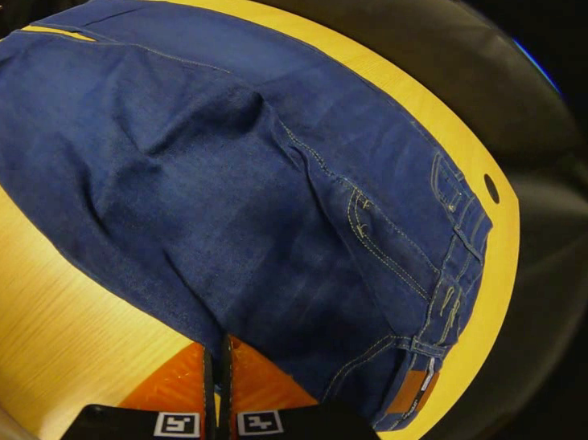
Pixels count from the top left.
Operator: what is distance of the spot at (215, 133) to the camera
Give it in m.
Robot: Depth: 0.16 m.
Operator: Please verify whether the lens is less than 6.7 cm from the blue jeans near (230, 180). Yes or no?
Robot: No
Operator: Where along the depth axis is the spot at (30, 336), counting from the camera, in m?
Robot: I'd estimate 0.08 m.
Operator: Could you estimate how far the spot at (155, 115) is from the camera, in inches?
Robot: It's 6 in away.
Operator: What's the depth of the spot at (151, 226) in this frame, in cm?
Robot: Depth: 13 cm.
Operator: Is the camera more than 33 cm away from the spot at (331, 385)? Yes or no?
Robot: No
